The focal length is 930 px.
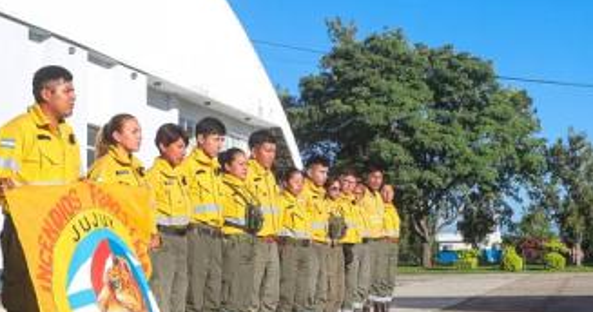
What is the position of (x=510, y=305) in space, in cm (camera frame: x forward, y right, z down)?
(1549, 364, 254)

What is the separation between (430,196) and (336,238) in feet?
110

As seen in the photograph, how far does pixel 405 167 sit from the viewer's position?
132 feet

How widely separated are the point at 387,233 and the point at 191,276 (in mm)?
5467

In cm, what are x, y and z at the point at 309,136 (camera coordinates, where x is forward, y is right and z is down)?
(4296, 63, -86)

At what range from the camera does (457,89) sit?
43.5m

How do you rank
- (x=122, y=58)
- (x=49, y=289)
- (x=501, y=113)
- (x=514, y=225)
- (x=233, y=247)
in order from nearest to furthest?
(x=49, y=289)
(x=233, y=247)
(x=122, y=58)
(x=501, y=113)
(x=514, y=225)

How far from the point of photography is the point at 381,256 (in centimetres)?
1185

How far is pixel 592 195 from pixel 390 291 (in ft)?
150

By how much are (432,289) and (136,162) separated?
55.4 ft

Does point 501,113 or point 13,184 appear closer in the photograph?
point 13,184

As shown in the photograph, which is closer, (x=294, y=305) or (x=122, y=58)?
(x=294, y=305)

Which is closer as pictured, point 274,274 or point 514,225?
point 274,274

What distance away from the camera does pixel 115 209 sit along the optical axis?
17.8 ft

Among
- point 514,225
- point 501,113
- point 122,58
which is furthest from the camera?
point 514,225

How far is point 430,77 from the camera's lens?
43790mm

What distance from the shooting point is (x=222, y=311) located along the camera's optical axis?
23.8 ft

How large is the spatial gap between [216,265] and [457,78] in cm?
3746

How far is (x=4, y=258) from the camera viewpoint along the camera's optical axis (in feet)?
17.7

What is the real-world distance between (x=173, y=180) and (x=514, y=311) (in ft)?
28.9

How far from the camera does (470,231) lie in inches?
1920

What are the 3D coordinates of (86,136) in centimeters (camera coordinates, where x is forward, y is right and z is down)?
(2085, -458, -40)

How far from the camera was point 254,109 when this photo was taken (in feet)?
102
